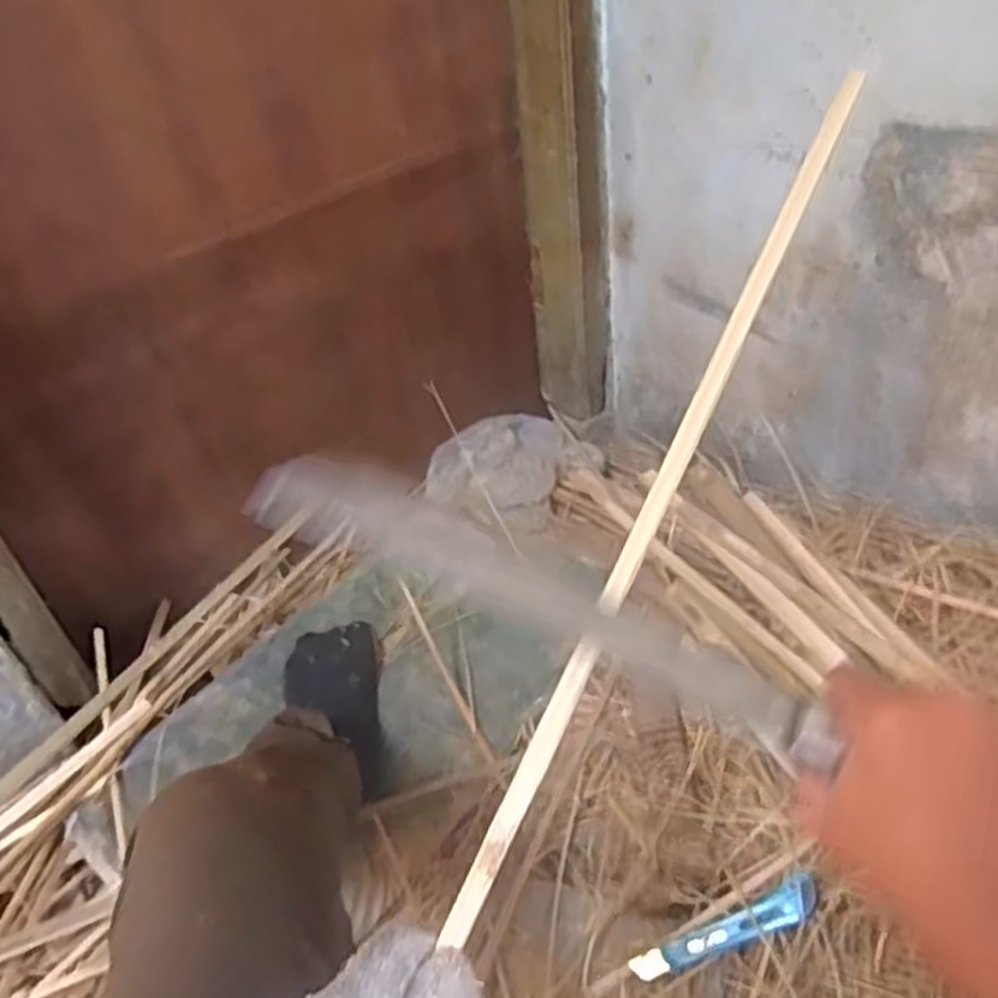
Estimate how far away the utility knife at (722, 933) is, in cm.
73.9
